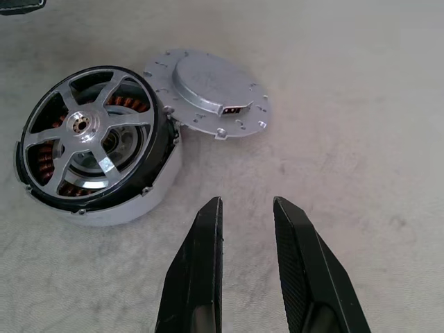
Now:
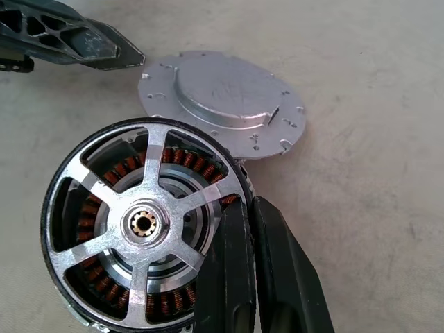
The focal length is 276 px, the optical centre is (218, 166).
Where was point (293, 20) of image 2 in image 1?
[205, 24]
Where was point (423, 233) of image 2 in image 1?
[290, 172]
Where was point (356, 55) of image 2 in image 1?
[252, 52]
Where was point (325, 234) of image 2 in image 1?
[217, 174]
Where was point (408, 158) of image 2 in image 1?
[284, 122]
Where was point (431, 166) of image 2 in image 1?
[299, 127]
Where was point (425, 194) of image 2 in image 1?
[294, 146]
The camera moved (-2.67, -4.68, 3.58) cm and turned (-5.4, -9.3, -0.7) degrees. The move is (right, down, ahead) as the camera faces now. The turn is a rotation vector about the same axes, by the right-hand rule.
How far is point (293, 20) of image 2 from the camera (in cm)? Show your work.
In image 1: (205, 24)
Lens distortion: small
With the camera's turn undone = (205, 24) rotated by (5.4, 9.3, 0.7) degrees = (253, -12)
Disparity in x = 253 − 293 = -40 px
Pixels from centre = 253 − 218 = 35 px
Depth = (focal length × move right − pixels from centre × move ahead) ÷ disparity = (276 × (-2.67) − 35 × 3.58) ÷ (-40) = (-736.92 − 125.3) ÷ (-40) = -862.22 ÷ (-40) = 21.6 cm
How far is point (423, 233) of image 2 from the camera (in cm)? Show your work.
In image 1: (290, 172)
Lens distortion: small
With the camera's turn undone = (290, 172) rotated by (5.4, 9.3, 0.7) degrees = (341, 147)
Disparity in y = 147 − 233 = -86 px
Pixels from centre = 147 − 166 = -19 px
Depth = (focal length × move down − pixels from centre × move ahead) ÷ disparity = (276 × (-4.68) − (-19) × 3.58) ÷ (-86) = (-1291.68 − (-68.02)) ÷ (-86) = -1223.66 ÷ (-86) = 14.2 cm
